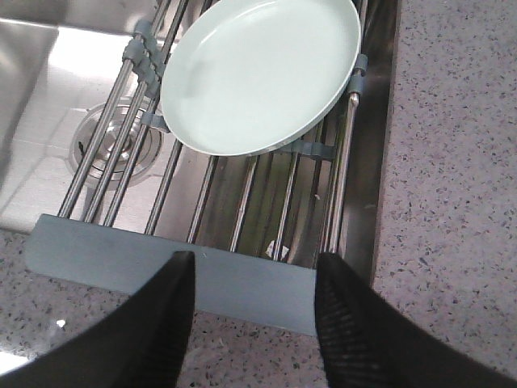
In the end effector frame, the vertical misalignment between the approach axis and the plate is 3 cm up.
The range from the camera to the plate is 36 cm.
